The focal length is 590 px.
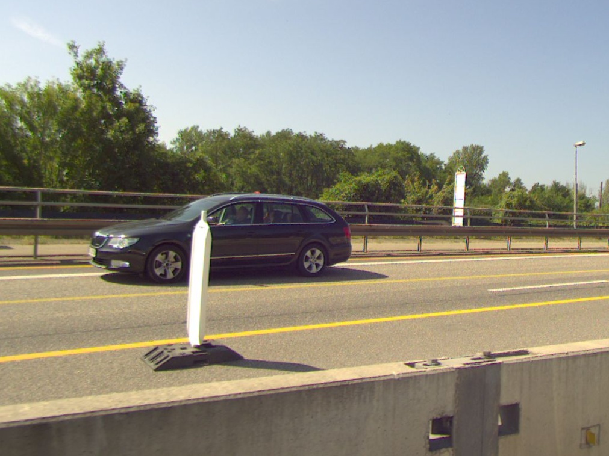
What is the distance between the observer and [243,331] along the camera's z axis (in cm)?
674

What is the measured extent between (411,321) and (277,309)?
1.81m

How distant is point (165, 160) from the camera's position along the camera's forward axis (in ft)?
63.0

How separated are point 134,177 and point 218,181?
8.50ft

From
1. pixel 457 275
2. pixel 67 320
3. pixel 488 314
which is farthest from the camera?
pixel 457 275

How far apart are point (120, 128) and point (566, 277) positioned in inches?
480

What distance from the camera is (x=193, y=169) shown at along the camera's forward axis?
18701 millimetres

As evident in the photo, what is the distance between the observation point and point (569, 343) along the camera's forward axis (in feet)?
21.3

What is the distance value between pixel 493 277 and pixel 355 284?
11.2 feet

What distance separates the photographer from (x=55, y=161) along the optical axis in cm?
1701

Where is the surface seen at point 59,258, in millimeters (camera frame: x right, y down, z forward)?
(-4826, 580, 12474)

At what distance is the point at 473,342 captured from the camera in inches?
256

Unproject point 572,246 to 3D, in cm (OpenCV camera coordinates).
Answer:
(979, 65, 2070)

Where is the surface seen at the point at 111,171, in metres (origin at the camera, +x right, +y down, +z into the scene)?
(-5.42, -1.54, 17.57)

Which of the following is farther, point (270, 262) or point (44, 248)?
point (44, 248)

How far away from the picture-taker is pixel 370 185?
72.8 feet

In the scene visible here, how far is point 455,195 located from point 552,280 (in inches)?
473

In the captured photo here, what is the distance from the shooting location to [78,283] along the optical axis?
32.0ft

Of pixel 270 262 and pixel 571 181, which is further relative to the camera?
pixel 571 181

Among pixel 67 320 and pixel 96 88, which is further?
pixel 96 88

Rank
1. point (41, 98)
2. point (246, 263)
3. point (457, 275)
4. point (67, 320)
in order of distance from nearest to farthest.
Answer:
point (67, 320), point (246, 263), point (457, 275), point (41, 98)

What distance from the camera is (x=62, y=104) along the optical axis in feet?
55.8

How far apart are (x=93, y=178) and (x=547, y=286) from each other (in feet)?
41.3
